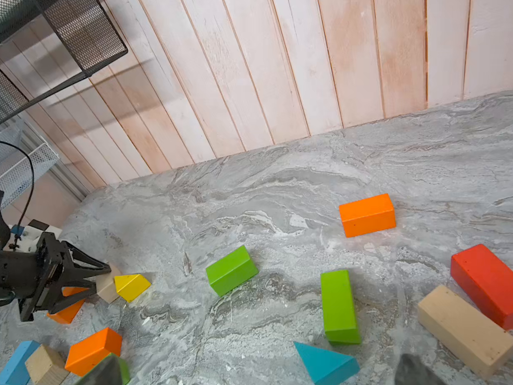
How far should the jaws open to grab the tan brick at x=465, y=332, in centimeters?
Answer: 3.8 cm
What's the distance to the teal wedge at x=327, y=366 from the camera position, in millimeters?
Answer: 239 mm
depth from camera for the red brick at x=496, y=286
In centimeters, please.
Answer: 22.7 cm
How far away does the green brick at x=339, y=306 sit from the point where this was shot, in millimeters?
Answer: 270 mm
